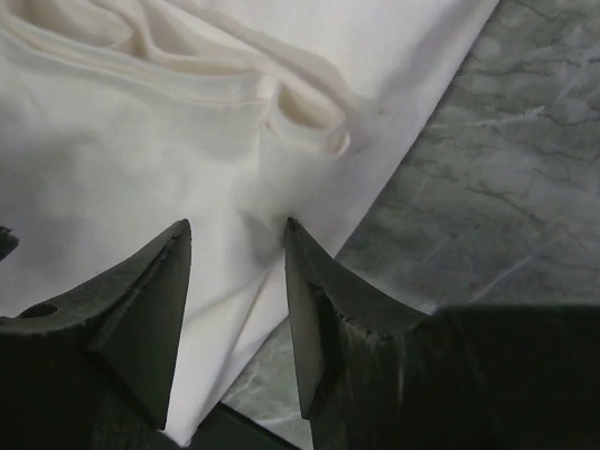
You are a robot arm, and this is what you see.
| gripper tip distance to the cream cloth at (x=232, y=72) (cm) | 5.5 |
